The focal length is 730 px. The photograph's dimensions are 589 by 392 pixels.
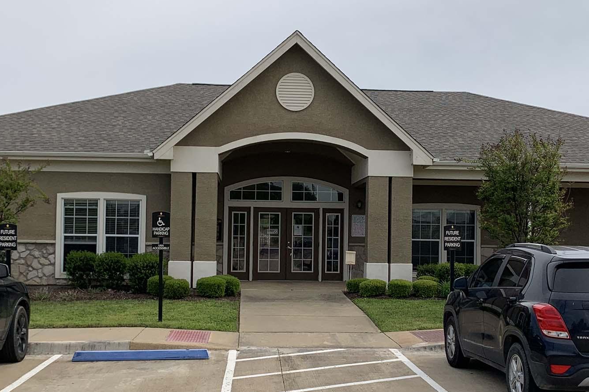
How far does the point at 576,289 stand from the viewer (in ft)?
23.8

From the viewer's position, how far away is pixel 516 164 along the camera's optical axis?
51.2 feet

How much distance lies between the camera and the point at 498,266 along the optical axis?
892cm

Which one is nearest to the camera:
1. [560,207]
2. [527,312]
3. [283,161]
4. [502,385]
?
[527,312]

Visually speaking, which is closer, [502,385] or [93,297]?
[502,385]

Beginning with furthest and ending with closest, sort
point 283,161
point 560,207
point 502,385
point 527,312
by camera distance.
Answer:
point 283,161 > point 560,207 > point 502,385 > point 527,312

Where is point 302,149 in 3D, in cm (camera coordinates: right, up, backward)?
(23, 130, -2055)

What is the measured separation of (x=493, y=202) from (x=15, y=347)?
34.0ft

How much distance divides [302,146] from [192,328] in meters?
8.24

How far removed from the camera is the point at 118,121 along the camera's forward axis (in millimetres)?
21635

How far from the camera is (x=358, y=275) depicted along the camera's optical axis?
20.7 metres

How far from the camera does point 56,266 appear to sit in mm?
18964

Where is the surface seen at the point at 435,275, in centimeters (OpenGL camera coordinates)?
(371, -209, -1897)

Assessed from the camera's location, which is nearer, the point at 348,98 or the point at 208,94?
the point at 348,98

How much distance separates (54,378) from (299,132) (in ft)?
33.1

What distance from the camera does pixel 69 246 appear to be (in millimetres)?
19069

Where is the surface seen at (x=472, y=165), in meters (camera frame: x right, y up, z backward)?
(4.51, 0.77, -18.33)

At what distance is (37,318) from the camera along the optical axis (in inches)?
531

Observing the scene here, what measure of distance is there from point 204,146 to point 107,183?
3.10m

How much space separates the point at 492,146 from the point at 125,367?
10.7 m

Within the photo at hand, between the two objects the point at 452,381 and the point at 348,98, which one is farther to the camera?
the point at 348,98

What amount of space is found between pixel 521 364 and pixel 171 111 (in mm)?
17298

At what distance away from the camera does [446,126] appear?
2229 centimetres
